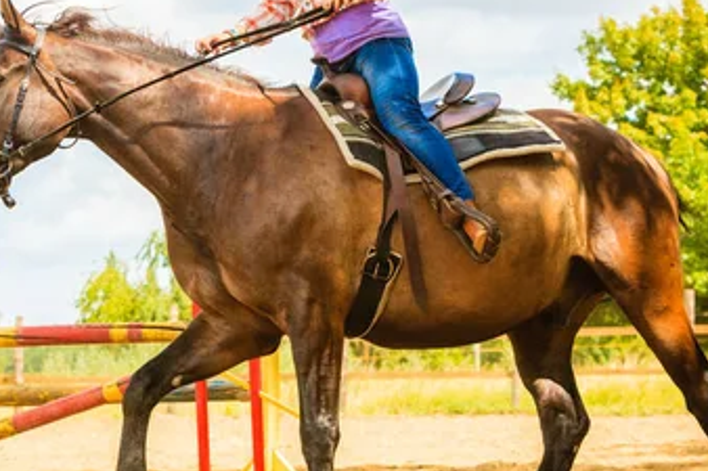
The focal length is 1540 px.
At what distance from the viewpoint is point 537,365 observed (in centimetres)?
741

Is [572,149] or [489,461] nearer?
[572,149]

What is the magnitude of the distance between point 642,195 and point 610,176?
0.57 feet

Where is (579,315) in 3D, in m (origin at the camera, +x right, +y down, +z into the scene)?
(1.08, 0.38, 7.46)

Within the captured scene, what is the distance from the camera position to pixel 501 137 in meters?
6.84

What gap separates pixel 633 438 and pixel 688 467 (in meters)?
3.47

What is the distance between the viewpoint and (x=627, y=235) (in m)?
7.21

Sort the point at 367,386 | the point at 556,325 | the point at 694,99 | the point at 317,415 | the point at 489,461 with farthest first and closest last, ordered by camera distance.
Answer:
the point at 694,99 → the point at 367,386 → the point at 489,461 → the point at 556,325 → the point at 317,415

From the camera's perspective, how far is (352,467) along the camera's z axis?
39.6 ft

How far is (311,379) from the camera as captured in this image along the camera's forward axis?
6199 millimetres

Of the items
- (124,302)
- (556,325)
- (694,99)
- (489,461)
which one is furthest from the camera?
(694,99)

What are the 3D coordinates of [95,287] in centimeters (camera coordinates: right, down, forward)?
(-470, 95, 2792)

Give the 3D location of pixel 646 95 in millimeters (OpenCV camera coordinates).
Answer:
(7119, -3427, 37926)

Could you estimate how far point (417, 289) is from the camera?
6529 mm

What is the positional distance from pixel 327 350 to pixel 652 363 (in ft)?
61.5

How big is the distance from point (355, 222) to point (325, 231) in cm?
16

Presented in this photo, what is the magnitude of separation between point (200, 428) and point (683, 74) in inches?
1217

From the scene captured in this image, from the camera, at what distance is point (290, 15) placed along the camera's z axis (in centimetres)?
687

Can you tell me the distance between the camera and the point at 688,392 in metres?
7.38

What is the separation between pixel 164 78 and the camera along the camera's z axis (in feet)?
21.0

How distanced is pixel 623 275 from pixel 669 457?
19.7 ft

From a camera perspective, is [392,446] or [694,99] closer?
[392,446]

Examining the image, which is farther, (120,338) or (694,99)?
(694,99)
